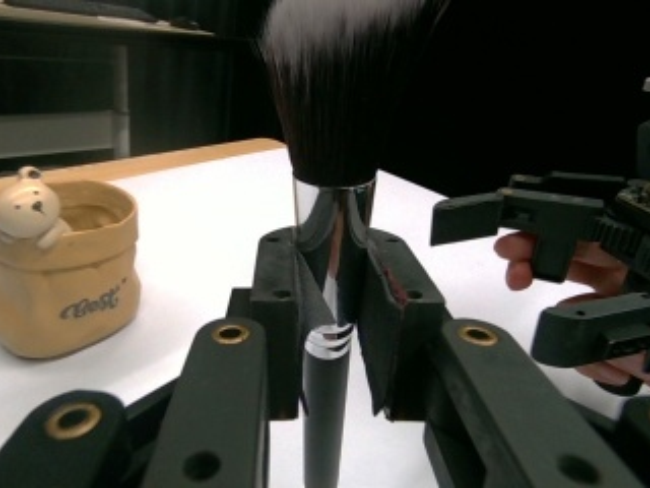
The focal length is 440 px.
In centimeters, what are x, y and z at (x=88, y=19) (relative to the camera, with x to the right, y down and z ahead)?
(-63.7, -60.6, 112.9)

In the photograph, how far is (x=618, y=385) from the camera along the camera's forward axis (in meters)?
0.265

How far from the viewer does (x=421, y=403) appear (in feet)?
0.270

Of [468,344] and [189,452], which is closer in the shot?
[189,452]

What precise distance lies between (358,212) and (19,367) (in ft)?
0.750

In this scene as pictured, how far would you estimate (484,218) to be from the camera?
0.245m

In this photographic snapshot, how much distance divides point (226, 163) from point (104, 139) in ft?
4.707

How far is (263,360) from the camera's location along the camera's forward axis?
0.065m

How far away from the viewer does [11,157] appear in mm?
1499

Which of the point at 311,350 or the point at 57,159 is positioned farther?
the point at 57,159

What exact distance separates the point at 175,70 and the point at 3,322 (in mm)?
2154

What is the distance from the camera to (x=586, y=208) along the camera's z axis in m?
0.231

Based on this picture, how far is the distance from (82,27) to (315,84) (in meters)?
1.223

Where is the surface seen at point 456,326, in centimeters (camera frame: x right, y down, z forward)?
(2.1, 1.3, 7.4)

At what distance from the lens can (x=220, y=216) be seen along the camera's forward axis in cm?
42.5

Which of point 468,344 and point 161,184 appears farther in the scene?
point 161,184

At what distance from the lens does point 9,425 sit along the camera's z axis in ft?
0.633

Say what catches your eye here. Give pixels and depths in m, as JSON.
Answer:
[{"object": "brush ferrule", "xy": [332, 245], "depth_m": 0.090}]
